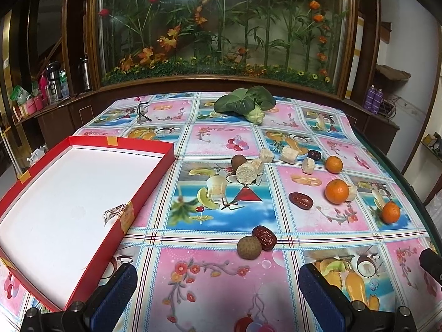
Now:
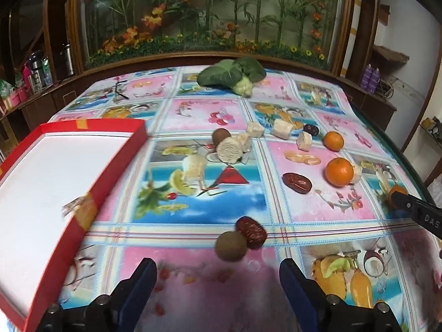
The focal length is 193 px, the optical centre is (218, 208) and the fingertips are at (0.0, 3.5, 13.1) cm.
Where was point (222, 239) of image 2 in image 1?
[241, 242]
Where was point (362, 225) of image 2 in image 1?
[356, 235]
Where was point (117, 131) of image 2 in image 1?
[147, 151]
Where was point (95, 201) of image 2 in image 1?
[134, 209]
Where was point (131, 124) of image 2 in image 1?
[160, 146]
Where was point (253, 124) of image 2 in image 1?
[264, 151]
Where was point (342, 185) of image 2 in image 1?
[339, 202]
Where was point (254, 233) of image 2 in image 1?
[267, 238]
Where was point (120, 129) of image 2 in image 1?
[151, 150]
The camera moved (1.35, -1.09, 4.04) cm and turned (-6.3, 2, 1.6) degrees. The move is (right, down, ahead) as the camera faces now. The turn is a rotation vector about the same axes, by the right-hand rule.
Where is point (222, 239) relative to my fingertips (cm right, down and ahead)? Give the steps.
Match in image 1: (241, 242)
Lens distortion: small
With the camera's turn undone = (241, 242) rotated by (6.3, -2, -1.6) degrees = (235, 220)
Disparity in y = 220 - 239 = -19 px
Pixels from centre = 220 - 208 = 12 px
Depth = (focal length * move down - pixels from centre * move ahead) / disparity = (193 * (-1.09) - 12 * 4.04) / (-19) = (-210.37 - 48.48) / (-19) = -258.85 / (-19) = 13.6 cm
Right of the camera = (x - centre x) * depth / focal length = (222 - 218) * 13.6 / 193 = 0.3 cm
Down from the camera = (y - centre y) * depth / focal length = (239 - 208) * 13.6 / 193 = 2.2 cm
Offset = (right, down, depth) - fingertips = (0.3, 2.2, 13.6) - (0.0, 3.5, 13.1) = (0.3, -1.3, 0.5) cm
Is that point where the fingertips would close? maybe
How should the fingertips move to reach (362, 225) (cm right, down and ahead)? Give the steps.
Match in image 1: (356, 235)
Lens distortion: too large to triangulate
Estimated depth ~ 16.3 cm
Right of the camera ~ 15.3 cm
Down from the camera ~ 1.8 cm
Offset = (right, down, depth) - fingertips = (15.3, 1.8, 16.3) - (0.0, 3.5, 13.1) = (15.3, -1.7, 3.2) cm
Is that point where the fingertips would close? no
